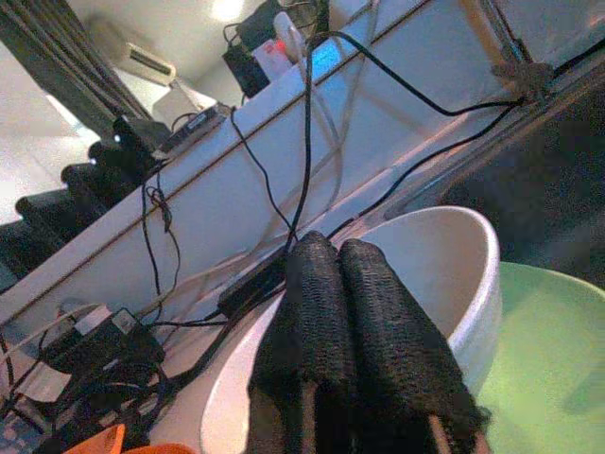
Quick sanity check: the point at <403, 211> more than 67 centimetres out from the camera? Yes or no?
No.
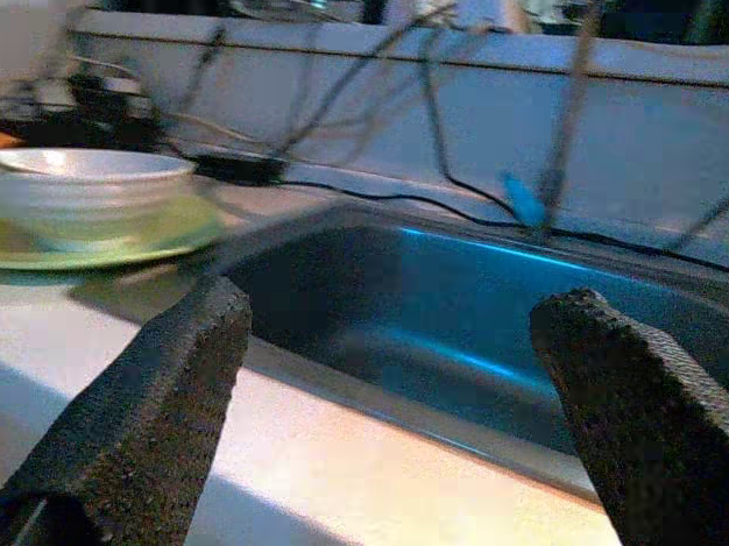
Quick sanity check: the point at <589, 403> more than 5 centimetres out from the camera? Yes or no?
Yes.
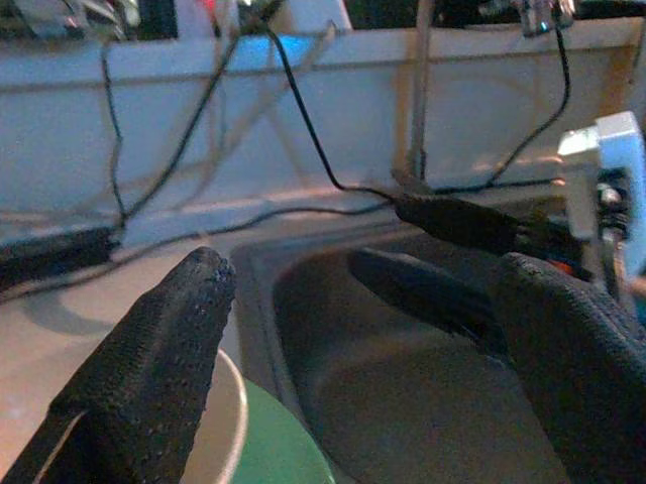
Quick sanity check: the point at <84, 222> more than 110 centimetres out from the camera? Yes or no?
No.
